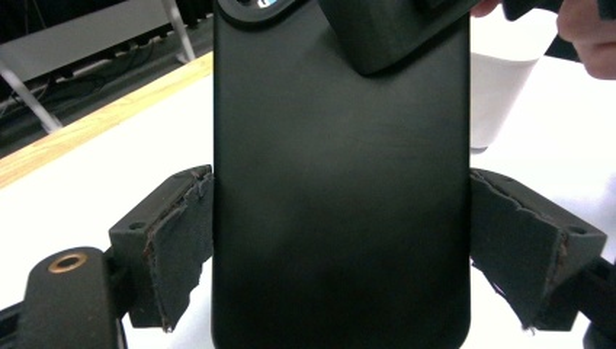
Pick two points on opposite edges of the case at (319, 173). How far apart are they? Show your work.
True size ~ 7.0 cm
Opposite edges: (214, 173), (469, 175)
Size in pixels = sqrt((469 - 214)**2 + (175 - 173)**2) = 255 px
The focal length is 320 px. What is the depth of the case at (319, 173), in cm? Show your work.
Distance = focal length * true size / size in pixels = 320 * 7.0 / 255 = 8.8 cm
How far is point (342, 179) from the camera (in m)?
0.084
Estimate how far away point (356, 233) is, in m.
0.083
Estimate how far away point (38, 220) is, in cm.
28.1
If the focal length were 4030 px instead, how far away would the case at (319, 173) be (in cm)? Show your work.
Distance = focal length * true size / size in pixels = 4030 * 7.0 / 255 = 110.6 cm
